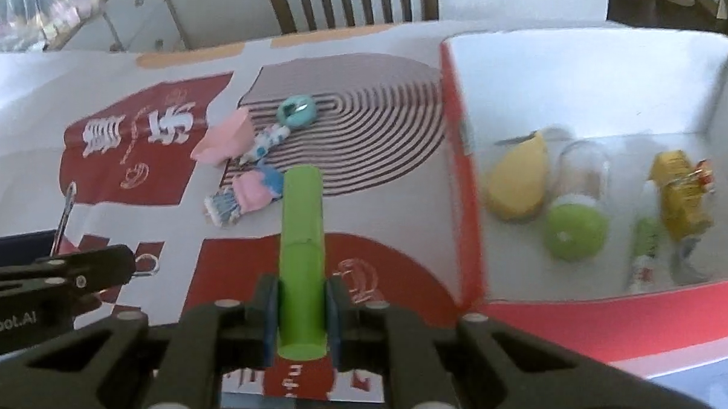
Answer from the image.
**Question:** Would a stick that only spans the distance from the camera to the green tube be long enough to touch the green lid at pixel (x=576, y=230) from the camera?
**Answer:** No.

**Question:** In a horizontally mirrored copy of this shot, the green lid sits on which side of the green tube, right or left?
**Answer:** Left.

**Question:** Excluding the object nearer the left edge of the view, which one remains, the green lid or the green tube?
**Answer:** The green lid.

